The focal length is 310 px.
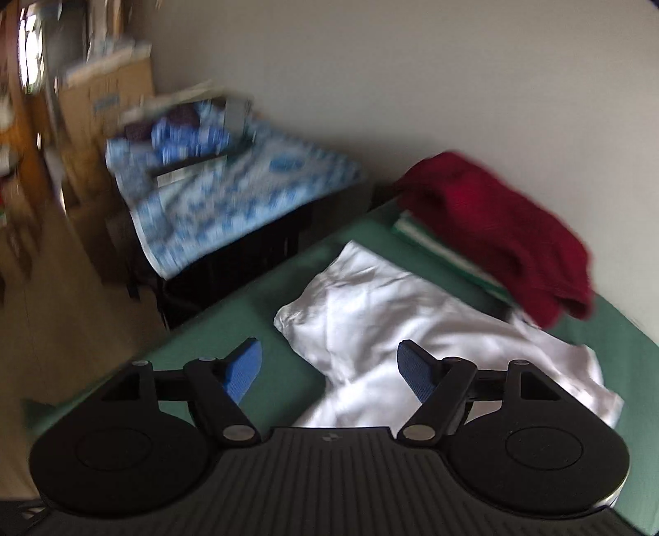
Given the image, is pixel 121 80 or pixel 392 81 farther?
pixel 121 80

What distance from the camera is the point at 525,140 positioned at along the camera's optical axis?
39.2 cm

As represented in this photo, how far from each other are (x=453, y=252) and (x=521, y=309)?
0.112 meters

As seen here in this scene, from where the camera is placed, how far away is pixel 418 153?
0.549 meters

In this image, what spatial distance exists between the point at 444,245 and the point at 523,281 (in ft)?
0.371

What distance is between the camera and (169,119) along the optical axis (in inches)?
21.73

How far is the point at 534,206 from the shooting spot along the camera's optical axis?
372mm

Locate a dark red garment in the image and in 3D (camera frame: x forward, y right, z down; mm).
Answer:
(506, 230), at (349, 225, -58)

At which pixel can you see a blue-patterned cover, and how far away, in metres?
[231,198], 0.467 metres

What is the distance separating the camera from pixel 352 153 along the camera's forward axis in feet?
2.161

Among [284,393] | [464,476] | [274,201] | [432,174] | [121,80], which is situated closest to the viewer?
[464,476]

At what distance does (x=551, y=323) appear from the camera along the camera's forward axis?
29.5cm

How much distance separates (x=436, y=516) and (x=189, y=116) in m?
0.750

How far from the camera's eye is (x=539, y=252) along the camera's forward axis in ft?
1.066

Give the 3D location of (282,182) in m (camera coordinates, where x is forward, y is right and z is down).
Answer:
(0.504, -0.090, -0.159)

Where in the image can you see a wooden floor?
(61, 288)

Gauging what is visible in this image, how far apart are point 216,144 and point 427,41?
454 mm

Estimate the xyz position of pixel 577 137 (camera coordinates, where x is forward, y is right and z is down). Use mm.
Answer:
(323, 377, -213)

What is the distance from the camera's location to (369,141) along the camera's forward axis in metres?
0.610

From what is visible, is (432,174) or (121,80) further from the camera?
(121,80)
